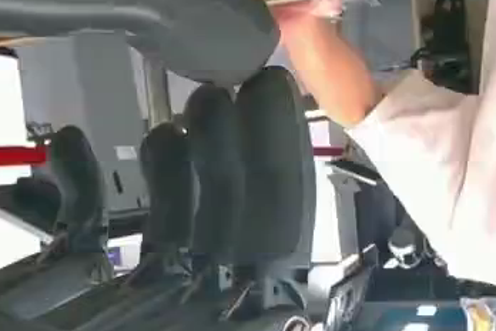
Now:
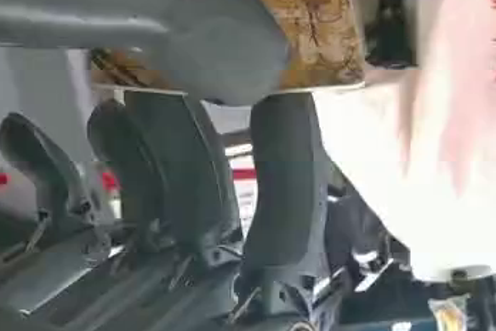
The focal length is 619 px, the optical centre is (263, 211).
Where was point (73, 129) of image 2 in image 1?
[129, 110]
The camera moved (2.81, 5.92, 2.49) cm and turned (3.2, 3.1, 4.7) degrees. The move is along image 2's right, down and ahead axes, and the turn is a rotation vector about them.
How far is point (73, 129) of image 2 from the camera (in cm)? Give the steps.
In image 1: (129, 110)
Lens distortion: small
Corrected for the turn = (129, 110) rotated by (-3.2, -3.1, -4.7) degrees = (88, 157)
Shift in y = 157 - 129 = 28 px
Pixels from centre = 157 - 211 = -54 px
Depth = (focal length * move down - pixels from centre * move ahead) / shift = (619 * 5.92 - (-54) * 2.49) / 28 = (3664.48 - (-134.46)) / 28 = 3798.94 / 28 = 135.7 cm
